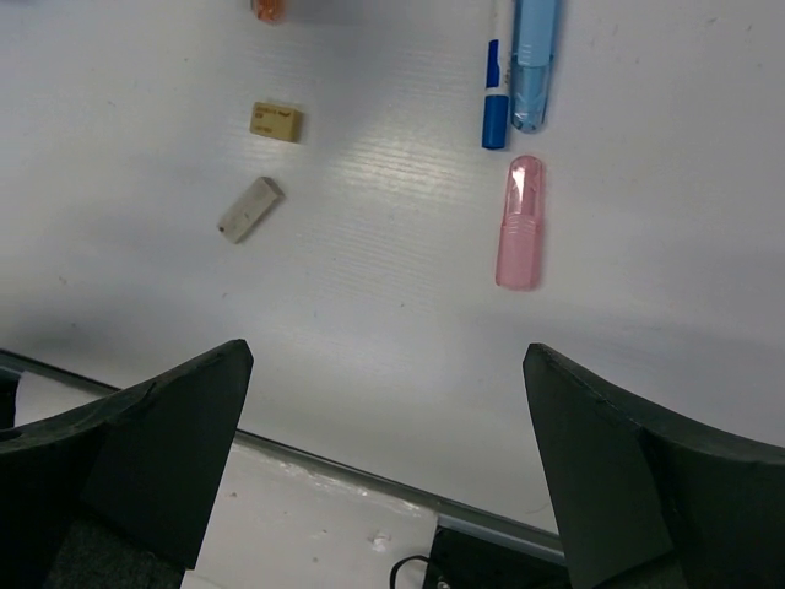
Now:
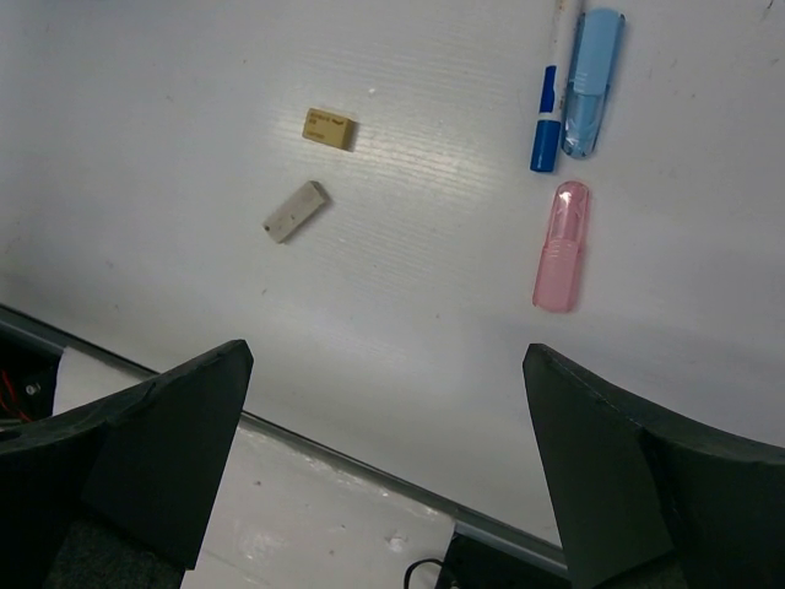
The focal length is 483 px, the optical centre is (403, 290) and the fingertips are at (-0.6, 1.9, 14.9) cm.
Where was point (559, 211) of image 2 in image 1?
[515, 187]
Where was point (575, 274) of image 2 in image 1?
[536, 250]
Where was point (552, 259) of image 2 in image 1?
[511, 236]
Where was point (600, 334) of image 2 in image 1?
[566, 310]
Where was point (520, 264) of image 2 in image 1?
[481, 244]
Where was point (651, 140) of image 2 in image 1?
[600, 108]
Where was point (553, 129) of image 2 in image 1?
[501, 104]
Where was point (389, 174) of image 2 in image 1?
[341, 164]
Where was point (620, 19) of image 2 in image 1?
out of view
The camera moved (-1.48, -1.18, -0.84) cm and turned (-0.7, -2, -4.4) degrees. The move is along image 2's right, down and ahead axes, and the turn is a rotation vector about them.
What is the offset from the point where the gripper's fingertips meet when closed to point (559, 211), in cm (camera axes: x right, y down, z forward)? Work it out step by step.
Match in image 1: (515, 187)
Lens distortion: small
With the camera's turn undone = (515, 187) rotated by (0.7, 2, 4.4) degrees = (541, 190)
Shift in y = 190 − 211 = -21 px
Pixels from centre = 190 − 290 = -100 px
Depth = (focal length × move down − pixels from centre × move ahead) ÷ shift = (483 × (-1.18) − (-100) × (-0.84)) ÷ (-21) = (-569.94 − 84) ÷ (-21) = -653.94 ÷ (-21) = 31.1 cm
Right of the camera = (x − centre x) × depth ÷ focal length = (559 − 403) × 31.1 ÷ 483 = 10.0 cm
Down from the camera = (y − centre y) × depth ÷ focal length = (211 − 290) × 31.1 ÷ 483 = -5.1 cm
Offset = (right, down, depth) − fingertips = (10.0, -5.1, 31.1) − (-0.6, 1.9, 14.9) = (10.6, -7.0, 16.2) cm
Would the fingertips close on that exact spot? no
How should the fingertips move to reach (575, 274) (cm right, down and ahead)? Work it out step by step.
Match in image 1: (536, 250)
Lens distortion: small
With the camera's turn undone = (536, 250) rotated by (0.7, 2, 4.4) degrees = (557, 255)
Shift in y = 255 − 274 = -19 px
Pixels from centre = 255 − 290 = -35 px
Depth = (focal length × move down − pixels from centre × move ahead) ÷ shift = (483 × (-1.18) − (-35) × (-0.84)) ÷ (-19) = (-569.94 − 29.4) ÷ (-19) = -599.34 ÷ (-19) = 31.5 cm
Right of the camera = (x − centre x) × depth ÷ focal length = (575 − 403) × 31.5 ÷ 483 = 11.2 cm
Down from the camera = (y − centre y) × depth ÷ focal length = (274 − 290) × 31.5 ÷ 483 = -1.0 cm
Offset = (right, down, depth) − fingertips = (11.2, -1.0, 31.5) − (-0.6, 1.9, 14.9) = (11.8, -2.9, 16.6) cm
Would the fingertips close on that exact spot? no
